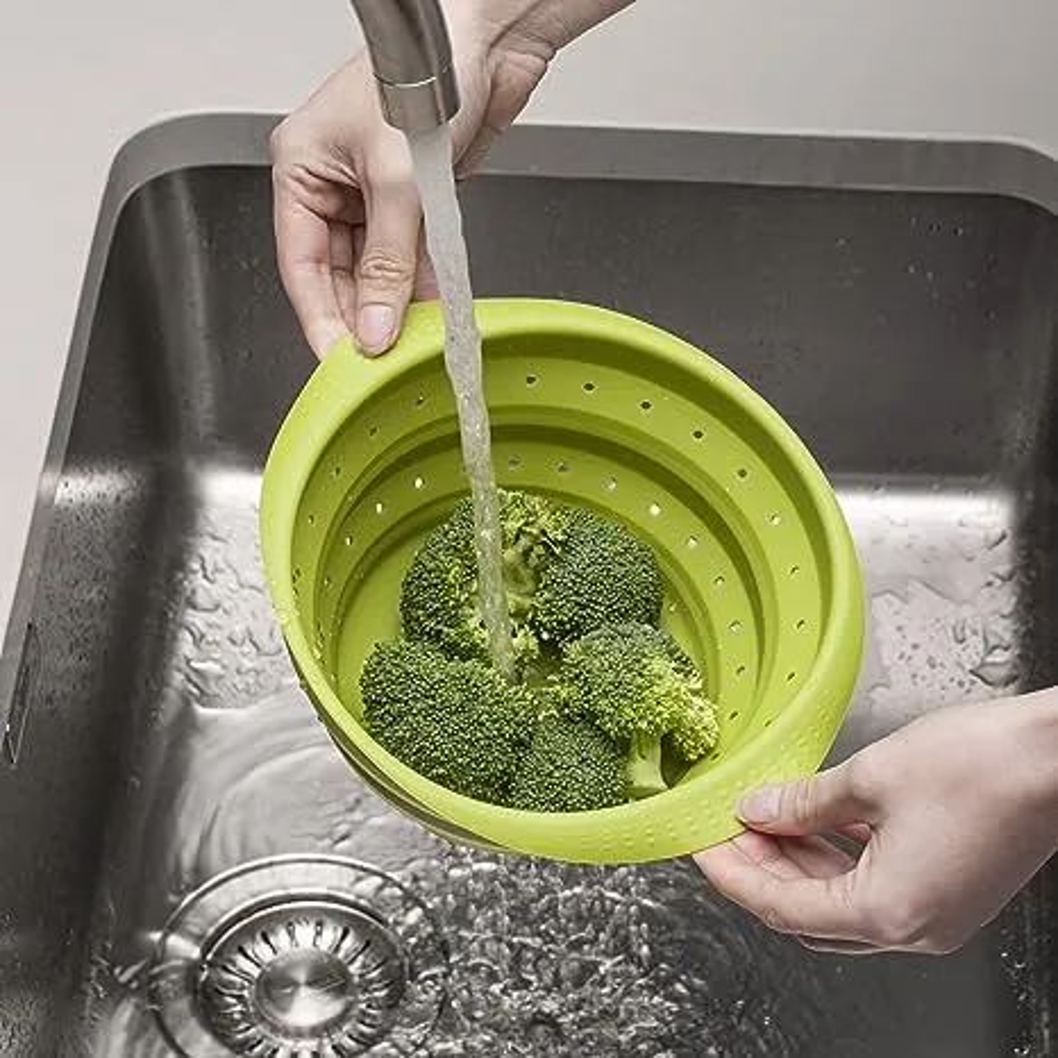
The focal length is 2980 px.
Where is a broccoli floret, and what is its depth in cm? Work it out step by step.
Position in the image: (639, 698)
Opposite edges: (589, 634), (689, 761)
Size in pixels = sqrt((689 - 589)^2 + (761 - 634)^2) = 162 px
Physical size: about 5.9 cm
Distance = focal length * physical size / size in pixels = 2980 * 5.9 / 162 = 108.5 cm
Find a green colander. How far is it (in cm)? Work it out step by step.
Position in the image: (602, 459)
Opposite edges: (284, 427), (857, 664)
Size in pixels = sqrt((857 - 284)^2 + (664 - 427)^2) = 620 px
Physical size: about 22.6 cm
Distance = focal length * physical size / size in pixels = 2980 * 22.6 / 620 = 108.6 cm
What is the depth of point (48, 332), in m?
1.213
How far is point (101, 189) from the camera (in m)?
1.250
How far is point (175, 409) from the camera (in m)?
1.355
